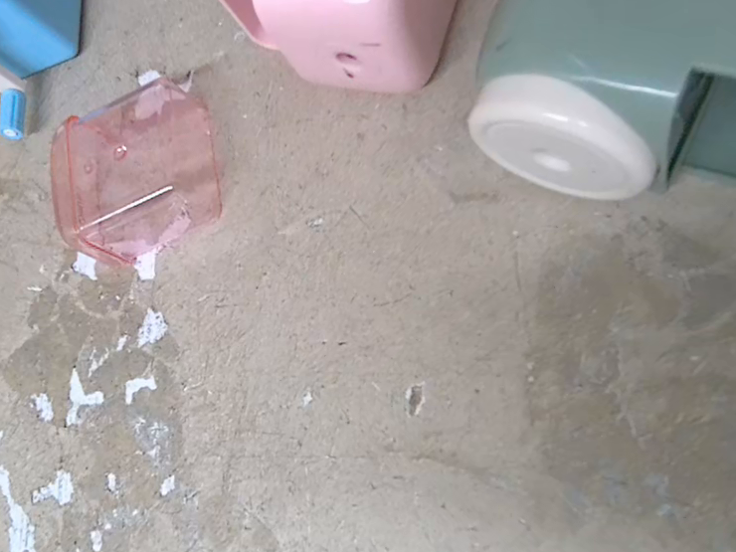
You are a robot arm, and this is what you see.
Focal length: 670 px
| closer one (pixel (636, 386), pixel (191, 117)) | pixel (636, 386) |
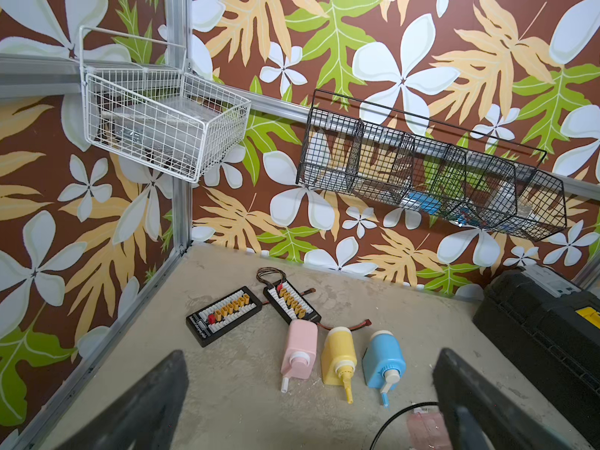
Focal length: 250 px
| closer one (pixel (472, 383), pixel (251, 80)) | pixel (472, 383) |
